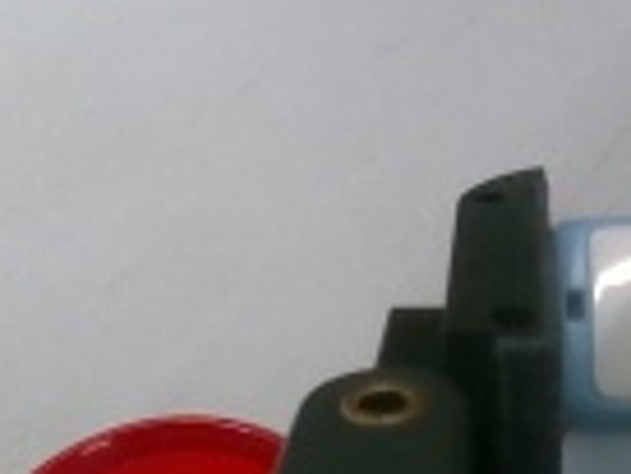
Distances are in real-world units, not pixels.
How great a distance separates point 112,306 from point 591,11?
0.218 m

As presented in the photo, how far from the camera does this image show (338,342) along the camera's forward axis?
261mm

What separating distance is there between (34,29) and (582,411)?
29.6 centimetres

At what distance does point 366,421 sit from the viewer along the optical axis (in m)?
0.079

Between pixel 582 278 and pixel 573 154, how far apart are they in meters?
0.223

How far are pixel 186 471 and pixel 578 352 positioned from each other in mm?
134

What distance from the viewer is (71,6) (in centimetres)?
36.9

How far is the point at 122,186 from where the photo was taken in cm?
30.4

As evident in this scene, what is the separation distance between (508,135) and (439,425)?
258mm

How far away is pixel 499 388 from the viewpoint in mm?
86

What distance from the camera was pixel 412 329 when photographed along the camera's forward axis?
9.9cm

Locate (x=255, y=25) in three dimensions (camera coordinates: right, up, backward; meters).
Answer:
(-0.018, 0.072, -0.366)

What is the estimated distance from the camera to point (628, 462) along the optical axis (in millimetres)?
103

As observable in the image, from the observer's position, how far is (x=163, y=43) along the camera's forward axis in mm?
357

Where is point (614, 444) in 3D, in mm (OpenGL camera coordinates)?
(31, -22, -101)

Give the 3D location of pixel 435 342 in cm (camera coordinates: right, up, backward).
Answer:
(1.2, -1.0, -9.6)

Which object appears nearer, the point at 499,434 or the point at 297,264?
the point at 499,434

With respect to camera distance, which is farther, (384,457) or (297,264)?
(297,264)

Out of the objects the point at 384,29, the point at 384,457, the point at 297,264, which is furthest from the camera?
the point at 384,29

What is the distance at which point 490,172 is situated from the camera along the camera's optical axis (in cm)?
31.2

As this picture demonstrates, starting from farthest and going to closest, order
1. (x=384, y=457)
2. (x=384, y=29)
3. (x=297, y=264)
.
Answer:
(x=384, y=29), (x=297, y=264), (x=384, y=457)

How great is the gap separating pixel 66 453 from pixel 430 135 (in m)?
0.157

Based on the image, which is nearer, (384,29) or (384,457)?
(384,457)
